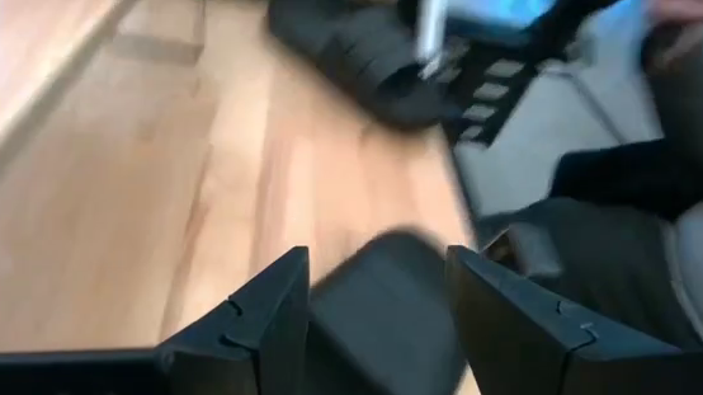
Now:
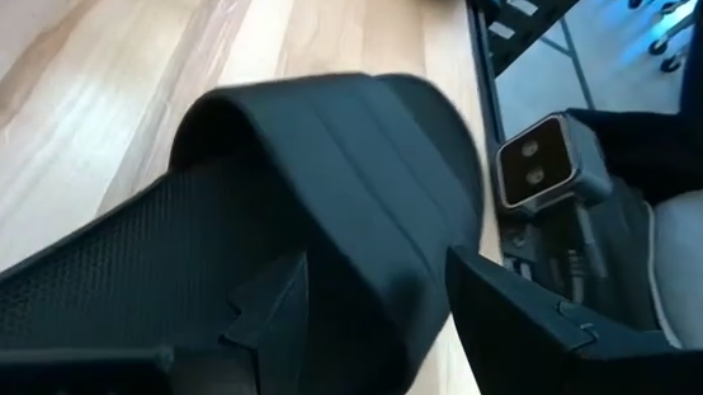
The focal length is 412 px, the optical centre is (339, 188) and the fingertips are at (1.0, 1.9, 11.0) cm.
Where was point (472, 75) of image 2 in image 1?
[449, 198]
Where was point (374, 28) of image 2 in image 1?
[373, 189]
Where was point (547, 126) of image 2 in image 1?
[502, 239]
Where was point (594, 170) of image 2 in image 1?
[541, 264]
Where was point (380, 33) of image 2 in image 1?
[376, 190]
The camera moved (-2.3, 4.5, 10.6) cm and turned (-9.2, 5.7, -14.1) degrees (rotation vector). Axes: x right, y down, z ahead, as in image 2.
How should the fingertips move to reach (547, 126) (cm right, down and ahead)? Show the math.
Same point in image 1: (502, 239)
Lens distortion: small
Without the rotation = (502, 239) rotated by (9.2, -5.7, 14.1) degrees = (446, 204)
Shift in x = 446 − 547 = -101 px
Pixels from centre = 446 − 339 = 107 px
Depth = (focal length × move right − pixels from centre × move ahead) ÷ shift = (412 × (-2.3) − 107 × 10.6) ÷ (-101) = (-947.6 − 1134.2) ÷ (-101) = -2081.8 ÷ (-101) = 20.6 cm
Right of the camera = (x − centre x) × depth ÷ focal length = (547 − 339) × 20.6 ÷ 412 = 10.4 cm
Down from the camera = (y − centre y) × depth ÷ focal length = (126 − 188) × 20.6 ÷ 412 = -3.1 cm
From the fingertips = (right, down, depth) − fingertips = (10.4, -3.1, 20.6) − (1.0, 1.9, 11.0) = (9.4, -5.0, 9.6) cm
If I closed now, would that point be between the fingertips? no
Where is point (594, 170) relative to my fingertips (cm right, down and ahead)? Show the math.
Same point in image 1: (541, 264)
Lens distortion: small
Without the rotation = (541, 264) rotated by (9.2, -5.7, 14.1) degrees = (474, 235)
Shift in x = 474 − 594 = -120 px
Pixels from centre = 474 − 339 = 135 px
Depth = (focal length × move right − pixels from centre × move ahead) ÷ shift = (412 × (-2.3) − 135 × 10.6) ÷ (-120) = (-947.6 − 1431) ÷ (-120) = -2378.6 ÷ (-120) = 19.8 cm
Right of the camera ≈ 12.4 cm
Down from the camera ≈ -0.8 cm
From the fingertips = (right, down, depth) − fingertips = (12.4, -0.8, 19.8) − (1.0, 1.9, 11.0) = (11.4, -2.7, 8.8) cm
If I closed now, would that point be between the fingertips? no
